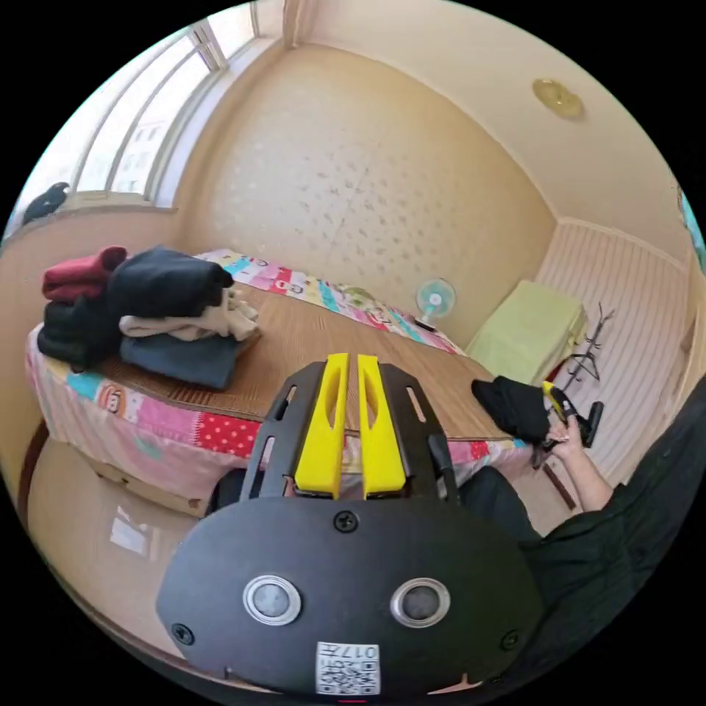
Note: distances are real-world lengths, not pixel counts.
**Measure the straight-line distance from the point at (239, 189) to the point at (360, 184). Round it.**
1.0m

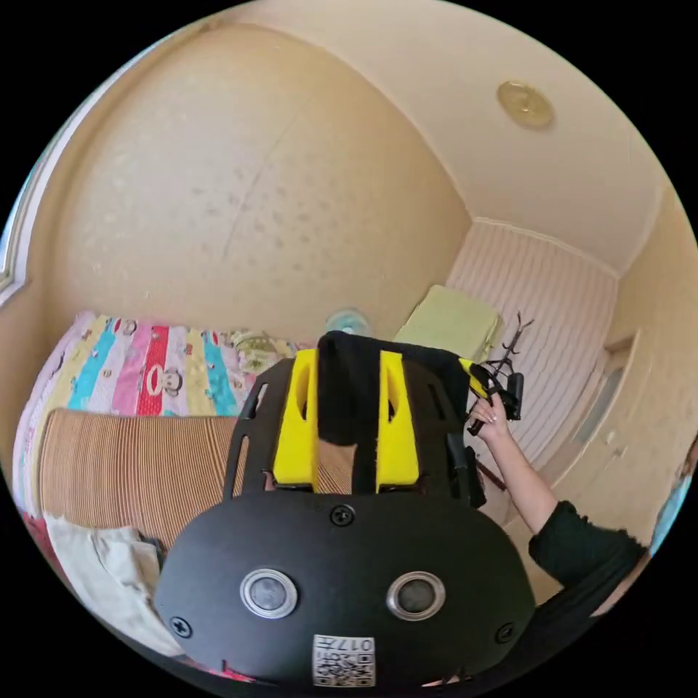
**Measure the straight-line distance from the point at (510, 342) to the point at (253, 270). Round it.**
2.6m

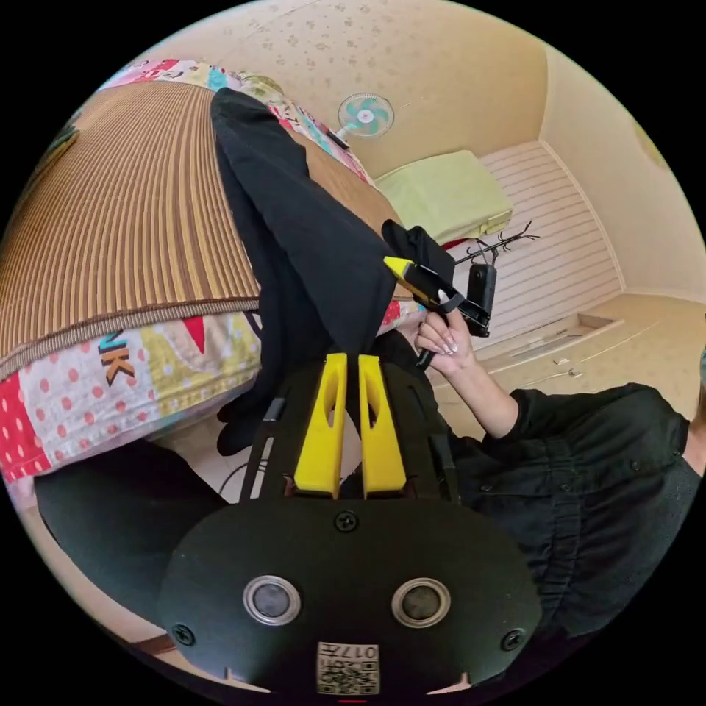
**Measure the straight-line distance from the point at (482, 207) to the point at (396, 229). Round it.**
1.6m

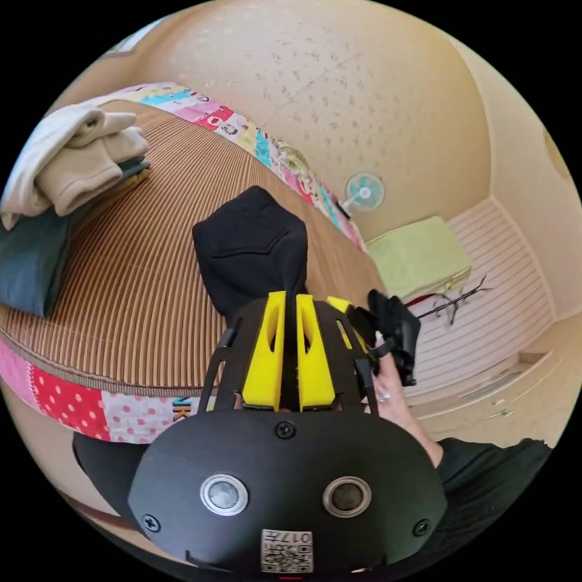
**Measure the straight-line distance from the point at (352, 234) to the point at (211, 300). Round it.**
1.3m

